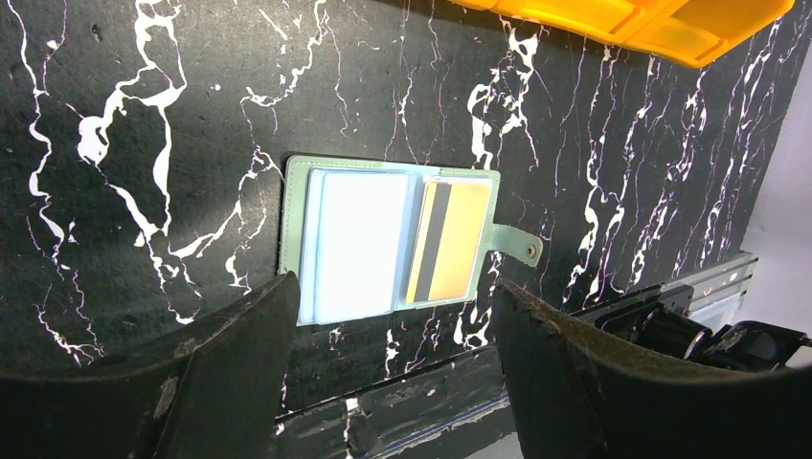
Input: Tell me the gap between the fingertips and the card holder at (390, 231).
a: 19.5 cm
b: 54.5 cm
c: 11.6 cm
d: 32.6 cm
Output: c
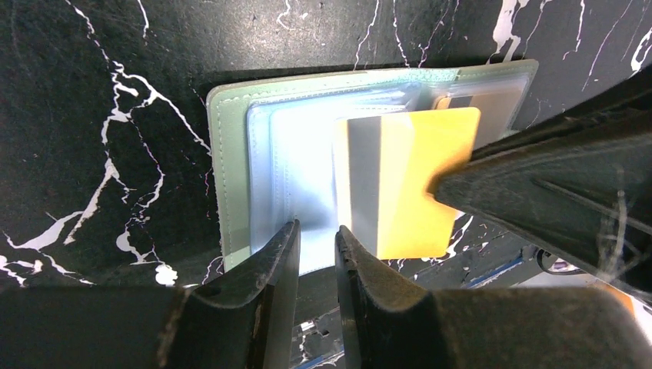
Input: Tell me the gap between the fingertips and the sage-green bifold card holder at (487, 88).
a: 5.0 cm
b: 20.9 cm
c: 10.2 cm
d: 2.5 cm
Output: c
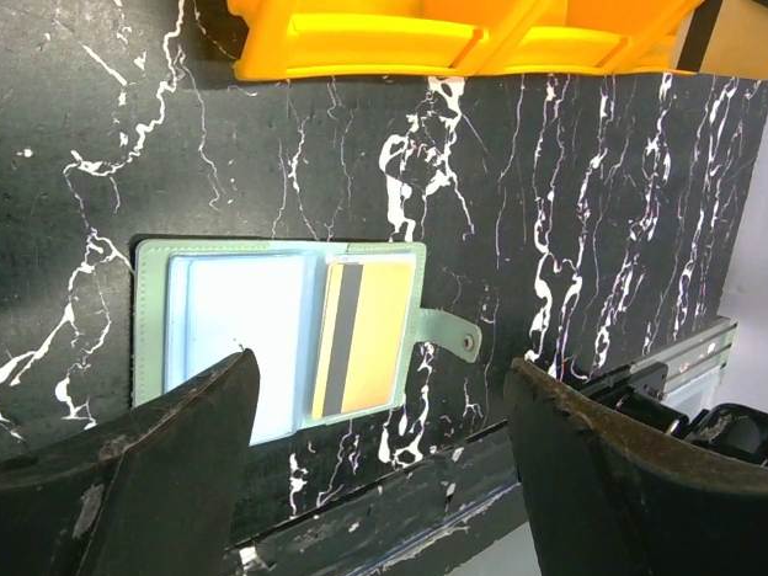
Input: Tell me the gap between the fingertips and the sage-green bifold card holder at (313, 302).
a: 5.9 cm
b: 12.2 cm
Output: b
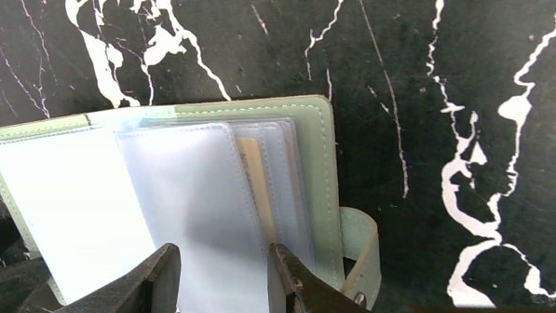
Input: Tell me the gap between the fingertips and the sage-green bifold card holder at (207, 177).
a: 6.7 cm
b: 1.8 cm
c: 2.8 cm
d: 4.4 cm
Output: c
